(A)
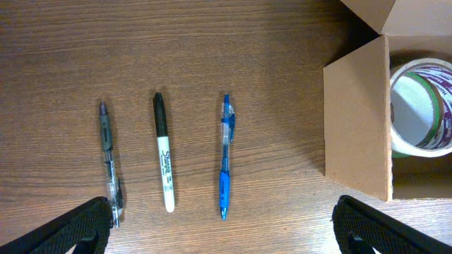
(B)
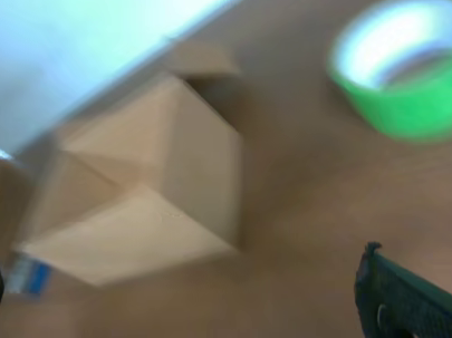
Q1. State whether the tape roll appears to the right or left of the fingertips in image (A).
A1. Right

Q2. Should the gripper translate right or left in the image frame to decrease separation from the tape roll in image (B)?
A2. Right

